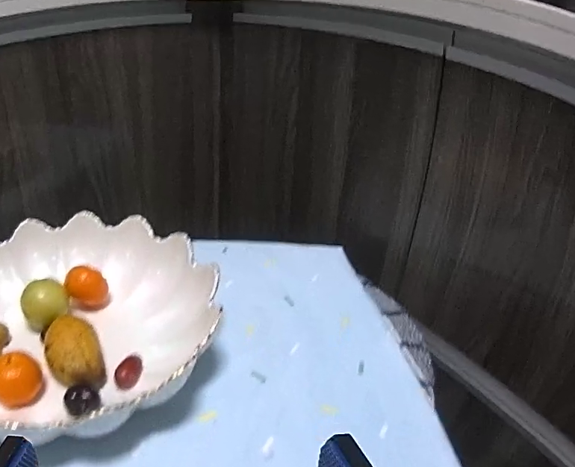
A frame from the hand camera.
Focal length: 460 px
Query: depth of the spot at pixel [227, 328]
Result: 16.9 inches
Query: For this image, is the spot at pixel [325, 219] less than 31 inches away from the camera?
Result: yes
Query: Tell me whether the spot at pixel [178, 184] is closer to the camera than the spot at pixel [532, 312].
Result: no
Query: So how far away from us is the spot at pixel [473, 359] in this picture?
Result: 19.4 inches
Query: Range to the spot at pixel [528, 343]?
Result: 17.0 inches
